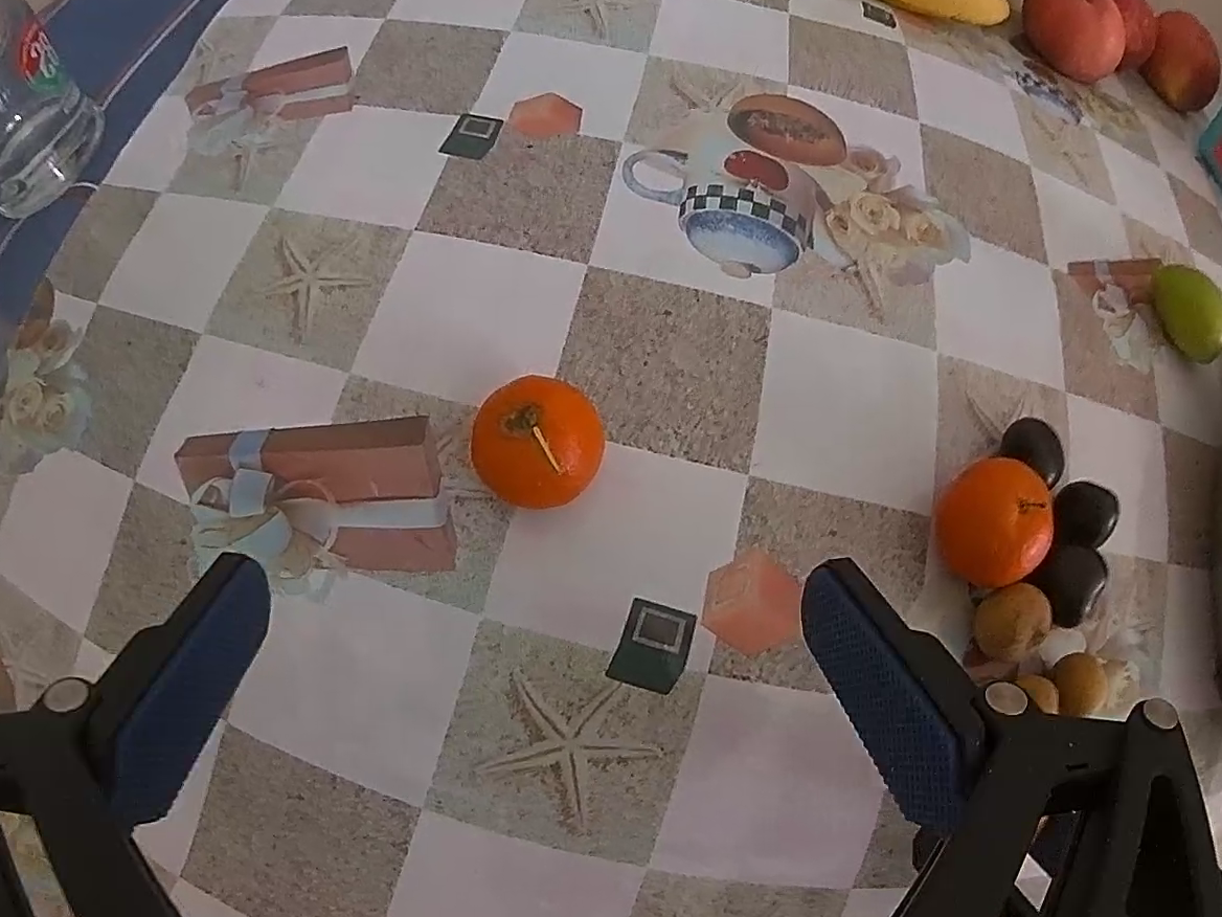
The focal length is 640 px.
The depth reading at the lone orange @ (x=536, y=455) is 163 mm.
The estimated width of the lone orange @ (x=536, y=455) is 37 mm.
